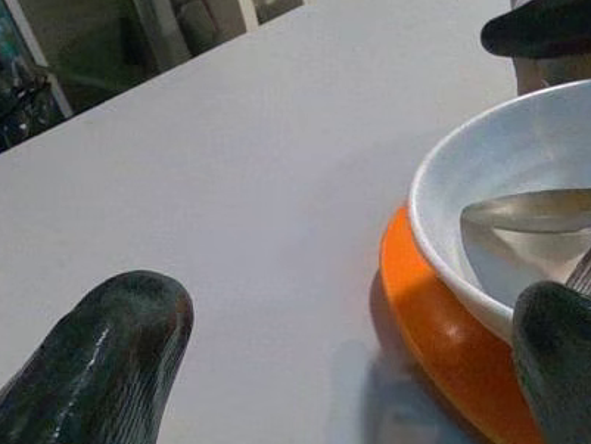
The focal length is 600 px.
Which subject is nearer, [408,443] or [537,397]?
[537,397]

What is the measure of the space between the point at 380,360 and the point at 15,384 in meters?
0.189

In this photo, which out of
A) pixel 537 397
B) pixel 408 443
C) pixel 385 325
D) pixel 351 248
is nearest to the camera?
pixel 537 397

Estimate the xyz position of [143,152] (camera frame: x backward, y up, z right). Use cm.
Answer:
(-48.1, 5.4, -11.9)

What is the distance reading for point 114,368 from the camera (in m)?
0.070

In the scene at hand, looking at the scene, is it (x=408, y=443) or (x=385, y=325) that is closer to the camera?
(x=408, y=443)

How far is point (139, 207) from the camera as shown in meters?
0.407

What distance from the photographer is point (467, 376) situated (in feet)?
0.674

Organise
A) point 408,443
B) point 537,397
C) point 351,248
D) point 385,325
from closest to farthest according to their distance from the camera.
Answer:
point 537,397 < point 408,443 < point 385,325 < point 351,248

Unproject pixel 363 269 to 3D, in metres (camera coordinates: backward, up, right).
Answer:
(-0.291, -0.023, 0.033)

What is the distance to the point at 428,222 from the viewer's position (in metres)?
0.204

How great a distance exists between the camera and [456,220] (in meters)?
0.225

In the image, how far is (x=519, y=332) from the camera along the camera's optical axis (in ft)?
0.319

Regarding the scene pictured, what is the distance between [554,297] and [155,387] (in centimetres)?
6.0

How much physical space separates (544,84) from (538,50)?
2.1 cm

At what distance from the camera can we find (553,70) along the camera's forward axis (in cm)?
29.2

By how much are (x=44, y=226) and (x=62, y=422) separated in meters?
0.386

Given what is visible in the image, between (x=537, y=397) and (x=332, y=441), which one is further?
(x=332, y=441)

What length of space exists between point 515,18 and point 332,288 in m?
0.157

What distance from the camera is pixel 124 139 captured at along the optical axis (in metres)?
0.514

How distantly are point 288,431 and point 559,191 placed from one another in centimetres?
13.6

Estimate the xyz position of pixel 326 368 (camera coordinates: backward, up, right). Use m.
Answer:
(-0.245, -0.060, 0.013)

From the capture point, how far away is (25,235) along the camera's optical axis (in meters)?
0.413
